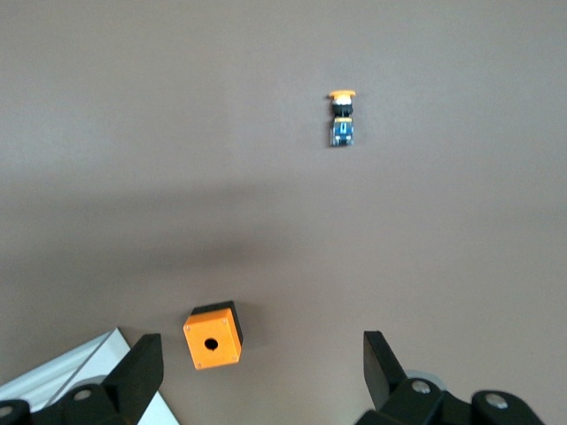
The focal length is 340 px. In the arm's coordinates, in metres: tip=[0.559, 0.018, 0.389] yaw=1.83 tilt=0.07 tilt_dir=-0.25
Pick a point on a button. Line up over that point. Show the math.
Button: pixel (342, 120)
Spot straight below the gripper: (285, 207)
Offset right in the image ≈ 0.085 m
Offset up in the image ≈ 0.132 m
Image right, in the arm's axes = (cos(yaw), sin(yaw)) = (cos(1.83), sin(1.83)) = (-0.256, 0.967)
Image up, in the arm's axes = (-sin(yaw), cos(yaw)) = (-0.967, -0.256)
Move = offset right × image right + offset up × image up = 0.085 × (-0.256, 0.967) + 0.132 × (-0.967, -0.256) = (-0.149, 0.048) m
Target = tip + move = (0.559, 0.018) + (-0.149, 0.048) = (0.410, 0.066) m
Distance to move = √((-0.149)² + 0.048²) = 0.157 m
Lined up before moving (within 0.02 m)? 0.157 ≥ 0.02, so no
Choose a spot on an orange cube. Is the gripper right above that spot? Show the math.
Orange cube: pixel (213, 336)
Spot straight below the gripper: (285, 207)
Offset right in the image ≈ -0.112 m
Offset up in the image ≈ -0.192 m
Image right, in the arm's axes = (cos(yaw), sin(yaw)) = (cos(1.83), sin(1.83)) = (-0.256, 0.967)
Image up, in the arm's axes = (-sin(yaw), cos(yaw)) = (-0.967, -0.256)
Move = offset right × image right + offset up × image up = -0.112 × (-0.256, 0.967) + (-0.192) × (-0.967, -0.256) = (0.214, -0.059) m
Target = tip + move = (0.559, 0.018) + (0.214, -0.059) = (0.773, -0.041) m
Distance to move = √(0.214² + (-0.059)²) = 0.222 m
Lined up (within 0.02 m)? 0.222 ≥ 0.02, so no
